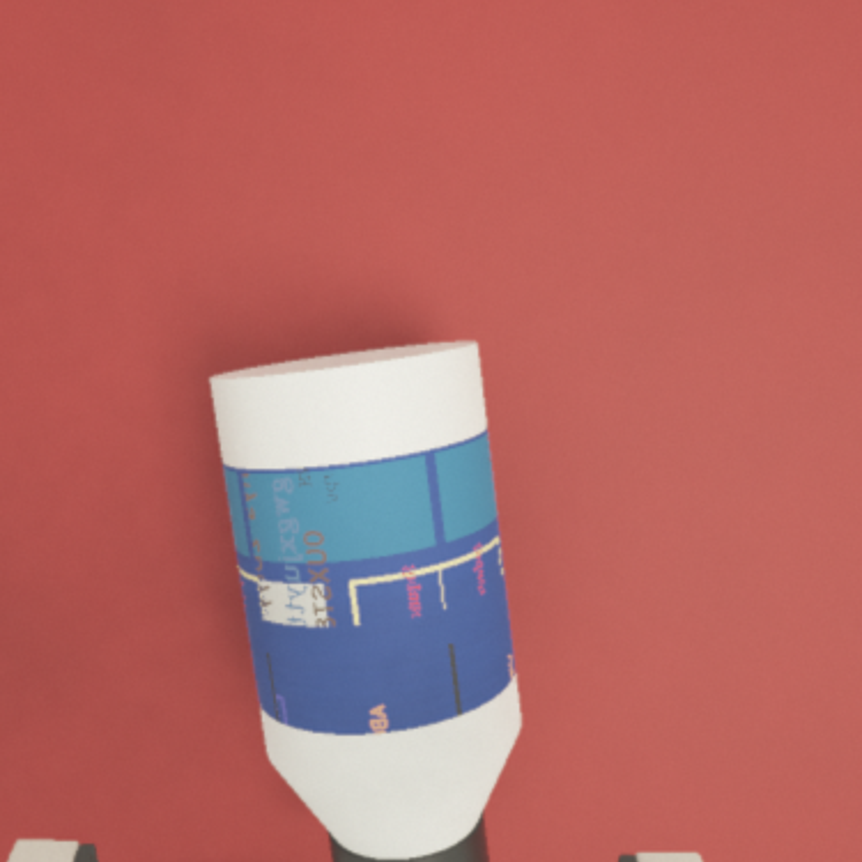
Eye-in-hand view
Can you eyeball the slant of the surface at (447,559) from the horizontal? 35 degrees.
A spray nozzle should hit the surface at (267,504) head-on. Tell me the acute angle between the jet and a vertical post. 37 degrees.
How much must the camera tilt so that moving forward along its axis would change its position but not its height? 82 degrees.
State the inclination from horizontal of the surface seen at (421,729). 15 degrees.
